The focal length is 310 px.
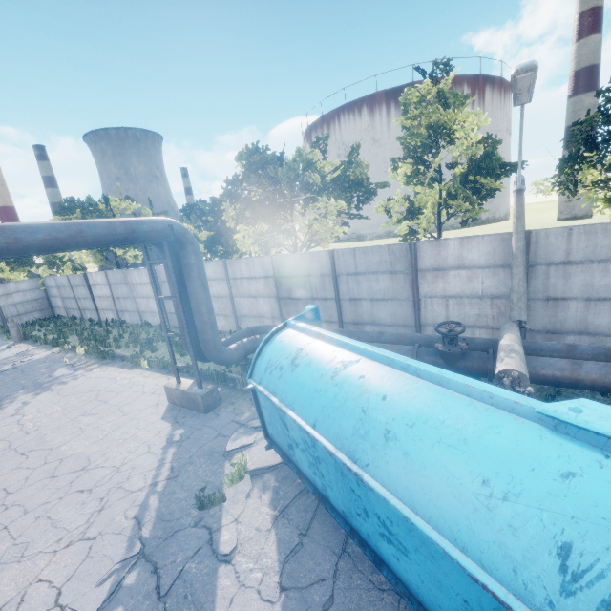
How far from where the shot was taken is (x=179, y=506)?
5.57m

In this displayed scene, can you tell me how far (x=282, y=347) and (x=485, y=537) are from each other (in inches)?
152

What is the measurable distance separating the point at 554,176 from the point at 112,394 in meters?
18.9

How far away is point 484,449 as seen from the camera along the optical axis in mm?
2580

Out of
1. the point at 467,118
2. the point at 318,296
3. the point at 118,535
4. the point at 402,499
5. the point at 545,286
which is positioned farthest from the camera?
the point at 467,118

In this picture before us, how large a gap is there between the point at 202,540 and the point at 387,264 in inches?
340

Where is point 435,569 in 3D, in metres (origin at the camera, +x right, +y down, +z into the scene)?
(1.16, 2.34, 2.71)

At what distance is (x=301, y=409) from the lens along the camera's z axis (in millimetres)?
4348

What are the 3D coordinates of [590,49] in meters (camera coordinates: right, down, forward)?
(42.68, -38.39, 45.75)

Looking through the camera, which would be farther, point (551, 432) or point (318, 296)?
point (318, 296)

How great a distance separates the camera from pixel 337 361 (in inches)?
176

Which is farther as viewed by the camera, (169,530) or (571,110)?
(571,110)

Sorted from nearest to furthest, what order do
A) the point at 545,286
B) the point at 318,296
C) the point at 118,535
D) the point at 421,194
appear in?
the point at 118,535 < the point at 545,286 < the point at 318,296 < the point at 421,194

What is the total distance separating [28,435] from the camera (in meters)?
8.70

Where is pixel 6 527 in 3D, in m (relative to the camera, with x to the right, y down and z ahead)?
(-5.56, 4.12, 5.68)

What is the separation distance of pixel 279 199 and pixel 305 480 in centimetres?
1252

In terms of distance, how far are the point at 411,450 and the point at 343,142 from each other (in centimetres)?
7993

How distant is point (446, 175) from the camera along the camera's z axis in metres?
66.6

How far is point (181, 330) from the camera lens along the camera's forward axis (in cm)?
927

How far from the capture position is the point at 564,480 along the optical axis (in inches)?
85.2

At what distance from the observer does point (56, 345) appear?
17.5 metres

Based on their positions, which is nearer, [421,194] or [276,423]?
[276,423]

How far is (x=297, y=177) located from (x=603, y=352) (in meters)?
11.4
